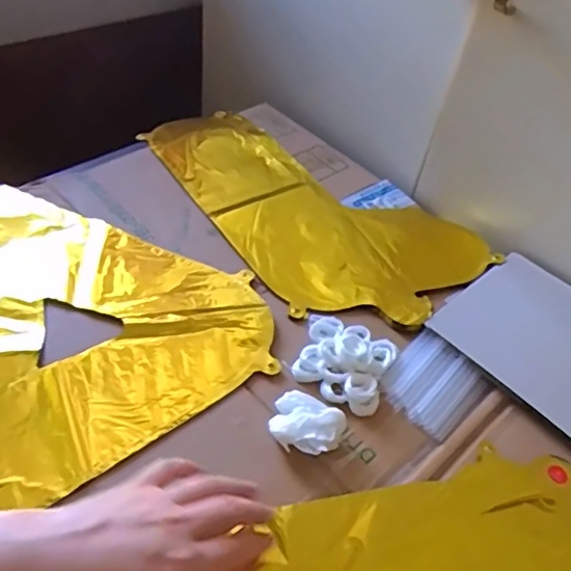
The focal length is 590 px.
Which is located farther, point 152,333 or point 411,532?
point 152,333

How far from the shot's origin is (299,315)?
55.1cm

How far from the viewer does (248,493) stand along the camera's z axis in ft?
1.274

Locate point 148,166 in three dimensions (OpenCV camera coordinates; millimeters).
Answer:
(-157, -136, 677)

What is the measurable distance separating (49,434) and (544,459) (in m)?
0.389

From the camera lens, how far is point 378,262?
0.607m

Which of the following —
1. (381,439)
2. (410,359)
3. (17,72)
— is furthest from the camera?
(17,72)

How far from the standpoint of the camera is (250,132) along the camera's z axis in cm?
75.1

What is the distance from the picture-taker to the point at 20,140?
106.1 centimetres

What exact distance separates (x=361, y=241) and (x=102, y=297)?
27.0cm

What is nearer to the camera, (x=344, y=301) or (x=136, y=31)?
(x=344, y=301)

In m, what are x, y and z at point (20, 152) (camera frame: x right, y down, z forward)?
(-0.483, -0.243, 1.073)

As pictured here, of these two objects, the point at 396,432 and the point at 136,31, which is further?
the point at 136,31

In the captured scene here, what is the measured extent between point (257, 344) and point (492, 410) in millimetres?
209

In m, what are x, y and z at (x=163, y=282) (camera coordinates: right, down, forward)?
(-0.115, -0.002, 0.555)

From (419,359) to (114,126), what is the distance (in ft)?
2.797

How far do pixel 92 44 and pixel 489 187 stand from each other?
0.736 m

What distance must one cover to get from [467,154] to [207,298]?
327 mm

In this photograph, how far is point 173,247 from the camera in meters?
0.607

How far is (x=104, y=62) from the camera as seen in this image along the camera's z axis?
105.0 centimetres

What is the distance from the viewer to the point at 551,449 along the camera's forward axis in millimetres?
486

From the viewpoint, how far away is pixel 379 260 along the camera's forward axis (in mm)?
610

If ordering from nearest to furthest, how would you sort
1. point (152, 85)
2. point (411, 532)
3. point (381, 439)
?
point (411, 532) < point (381, 439) < point (152, 85)
